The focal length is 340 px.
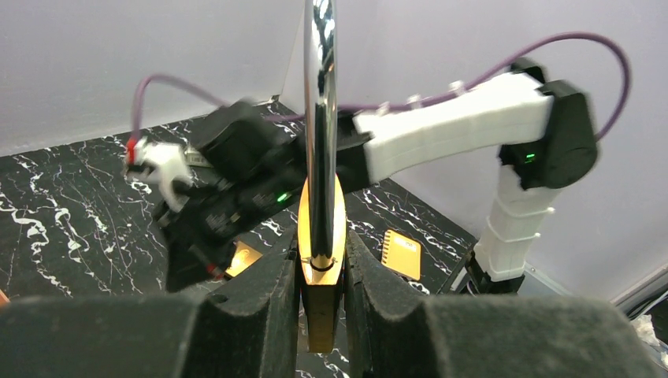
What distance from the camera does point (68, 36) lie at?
583 mm

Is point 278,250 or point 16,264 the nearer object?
point 278,250

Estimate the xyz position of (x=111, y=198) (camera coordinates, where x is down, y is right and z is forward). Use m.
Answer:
(0.010, -0.380, 0.592)

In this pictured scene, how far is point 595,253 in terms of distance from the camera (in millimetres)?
724

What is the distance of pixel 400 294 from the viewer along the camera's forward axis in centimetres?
7.7

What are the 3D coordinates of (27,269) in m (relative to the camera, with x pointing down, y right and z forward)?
(0.105, -0.407, 0.456)

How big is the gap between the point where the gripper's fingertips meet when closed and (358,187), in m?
0.189

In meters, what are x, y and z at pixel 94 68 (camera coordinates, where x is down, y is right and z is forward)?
(-0.238, -0.445, 0.643)

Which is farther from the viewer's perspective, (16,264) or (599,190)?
(599,190)

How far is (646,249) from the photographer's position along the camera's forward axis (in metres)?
0.667

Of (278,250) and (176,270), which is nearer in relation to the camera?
(278,250)

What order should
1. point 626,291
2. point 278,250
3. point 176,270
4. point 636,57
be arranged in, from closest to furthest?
point 278,250 → point 176,270 → point 636,57 → point 626,291

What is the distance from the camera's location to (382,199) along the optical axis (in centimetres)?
84.2

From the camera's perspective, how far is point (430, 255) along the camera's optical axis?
73.4 cm

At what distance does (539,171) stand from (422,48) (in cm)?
52.9

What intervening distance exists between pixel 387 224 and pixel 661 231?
519 millimetres

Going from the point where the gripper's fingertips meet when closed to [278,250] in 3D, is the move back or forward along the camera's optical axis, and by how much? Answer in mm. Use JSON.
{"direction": "back", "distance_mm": 39}

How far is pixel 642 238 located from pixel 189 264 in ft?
2.712

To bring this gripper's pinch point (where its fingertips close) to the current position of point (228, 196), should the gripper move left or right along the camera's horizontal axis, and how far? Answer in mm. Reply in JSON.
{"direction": "left", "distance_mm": 98}

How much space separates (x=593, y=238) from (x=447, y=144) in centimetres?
60.4

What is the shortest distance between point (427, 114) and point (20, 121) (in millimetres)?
701

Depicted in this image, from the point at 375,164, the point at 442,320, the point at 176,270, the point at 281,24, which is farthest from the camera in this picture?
the point at 281,24

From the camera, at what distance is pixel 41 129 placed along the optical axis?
0.631 metres

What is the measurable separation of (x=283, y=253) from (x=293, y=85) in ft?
3.397

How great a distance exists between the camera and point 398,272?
654 mm

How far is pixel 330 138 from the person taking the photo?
3.42 inches

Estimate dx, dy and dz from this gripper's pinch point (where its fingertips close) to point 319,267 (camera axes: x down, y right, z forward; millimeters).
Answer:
(5, 0, -48)
